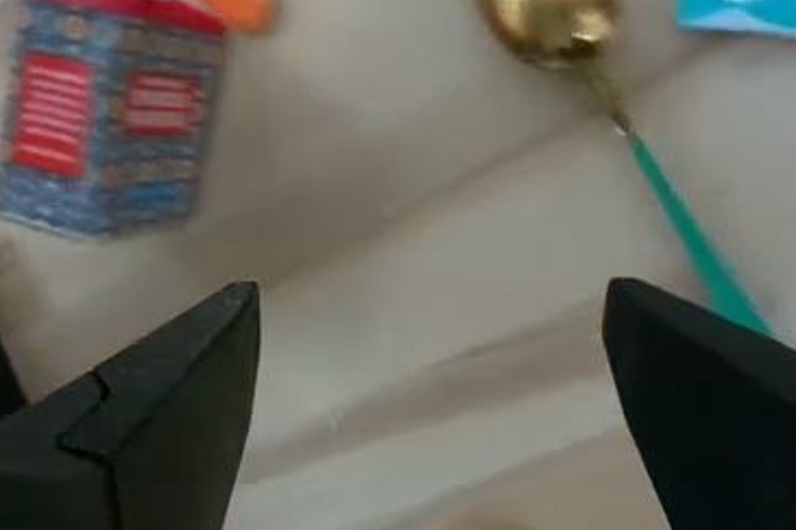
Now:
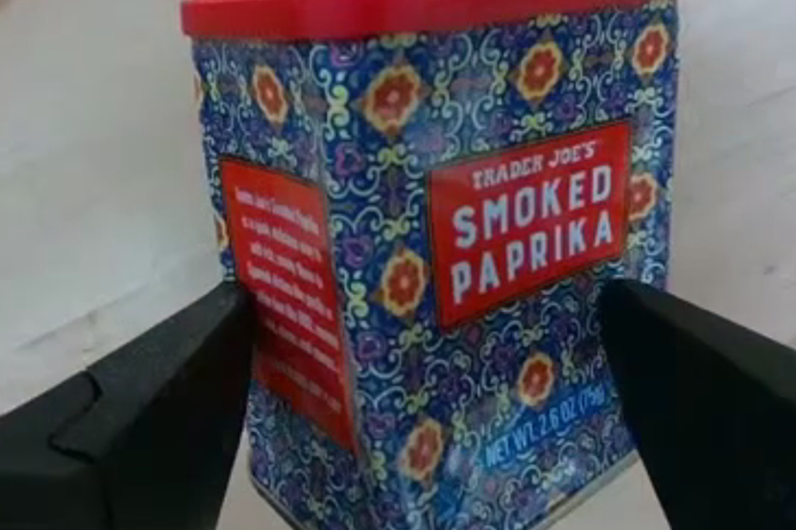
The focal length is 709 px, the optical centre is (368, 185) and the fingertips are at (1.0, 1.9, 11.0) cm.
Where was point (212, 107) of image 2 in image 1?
[32, 30]
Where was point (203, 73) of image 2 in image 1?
[33, 15]
